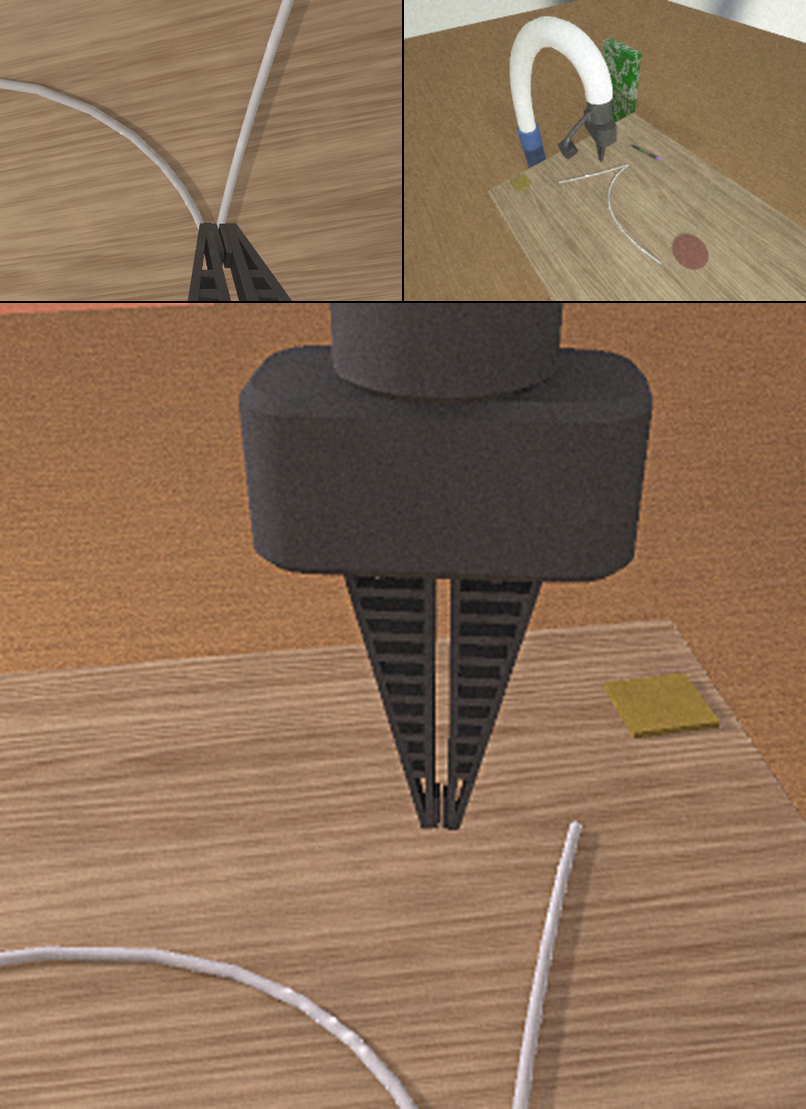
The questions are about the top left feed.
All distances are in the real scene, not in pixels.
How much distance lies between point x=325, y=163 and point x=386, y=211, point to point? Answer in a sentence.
I get 7.0 cm.

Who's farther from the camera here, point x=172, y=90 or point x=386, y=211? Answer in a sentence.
Point x=386, y=211 is farther.

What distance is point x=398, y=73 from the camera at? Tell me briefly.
26.5 cm or so.

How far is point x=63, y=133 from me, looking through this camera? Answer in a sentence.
The depth is 25.1 cm.

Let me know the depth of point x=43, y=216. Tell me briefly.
28.3 cm.

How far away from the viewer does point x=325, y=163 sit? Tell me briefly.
29.2 cm from the camera.

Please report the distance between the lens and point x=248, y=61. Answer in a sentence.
The camera is 24.6 cm from point x=248, y=61.

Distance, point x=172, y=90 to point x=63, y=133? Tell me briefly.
Straight line: 7.9 cm.

